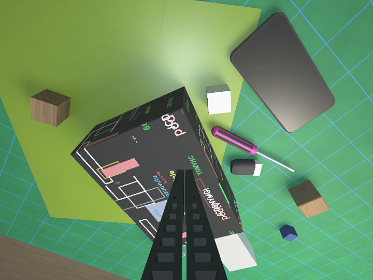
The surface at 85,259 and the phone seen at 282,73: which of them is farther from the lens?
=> The more distant is the surface at 85,259.
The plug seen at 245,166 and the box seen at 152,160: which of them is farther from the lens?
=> The more distant is the plug.
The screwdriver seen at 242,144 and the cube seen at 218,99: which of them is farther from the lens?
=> The more distant is the screwdriver.
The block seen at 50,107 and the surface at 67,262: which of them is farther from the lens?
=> The more distant is the surface at 67,262.
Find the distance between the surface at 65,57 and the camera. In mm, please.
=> The surface at 65,57 sits about 231 millimetres away.
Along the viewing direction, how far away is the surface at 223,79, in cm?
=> Roughly 24 centimetres from the viewpoint.
